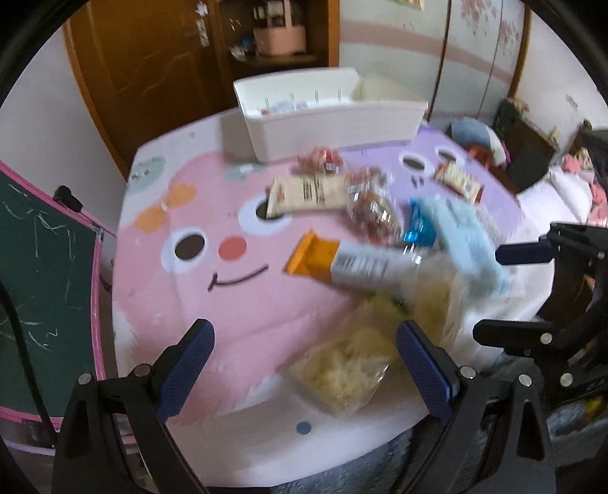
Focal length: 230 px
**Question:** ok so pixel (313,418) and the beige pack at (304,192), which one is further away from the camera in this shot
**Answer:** The beige pack at (304,192).

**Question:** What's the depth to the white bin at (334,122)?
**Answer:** 29.5 cm.

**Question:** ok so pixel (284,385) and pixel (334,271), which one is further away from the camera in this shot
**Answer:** Pixel (334,271).

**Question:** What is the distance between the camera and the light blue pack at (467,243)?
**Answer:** 20.0 cm.

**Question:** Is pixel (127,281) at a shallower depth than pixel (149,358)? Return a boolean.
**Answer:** False

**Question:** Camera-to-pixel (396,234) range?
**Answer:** 25.0 cm.

